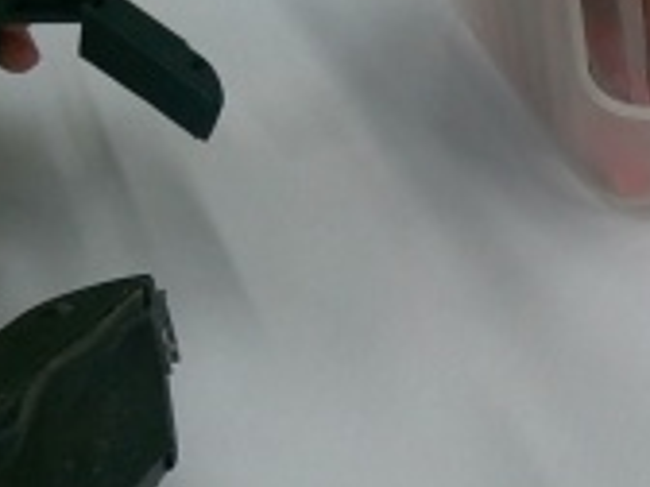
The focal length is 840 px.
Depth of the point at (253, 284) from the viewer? It's about 25.5 centimeters away.
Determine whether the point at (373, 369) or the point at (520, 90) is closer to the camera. That's the point at (373, 369).
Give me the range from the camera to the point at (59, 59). Depth: 33.7 centimeters.
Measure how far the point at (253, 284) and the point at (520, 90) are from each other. 10.5 centimeters
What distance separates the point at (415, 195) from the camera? Looks like 26.2 centimeters.
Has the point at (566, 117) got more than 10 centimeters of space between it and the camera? Yes
